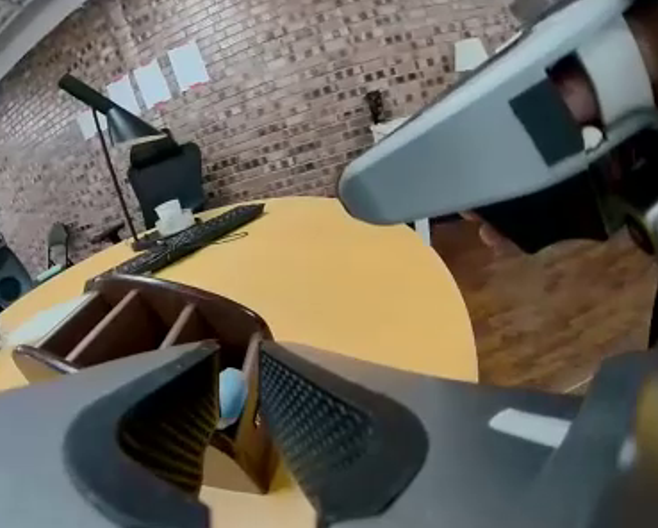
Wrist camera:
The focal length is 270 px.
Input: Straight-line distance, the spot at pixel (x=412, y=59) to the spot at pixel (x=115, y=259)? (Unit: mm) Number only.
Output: 1914
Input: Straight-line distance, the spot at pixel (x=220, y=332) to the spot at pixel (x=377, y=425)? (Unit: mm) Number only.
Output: 169
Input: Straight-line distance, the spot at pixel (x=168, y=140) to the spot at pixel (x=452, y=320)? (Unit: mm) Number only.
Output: 1548
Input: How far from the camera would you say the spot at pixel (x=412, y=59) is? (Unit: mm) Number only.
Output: 1448
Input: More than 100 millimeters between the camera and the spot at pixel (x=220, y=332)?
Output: Yep.
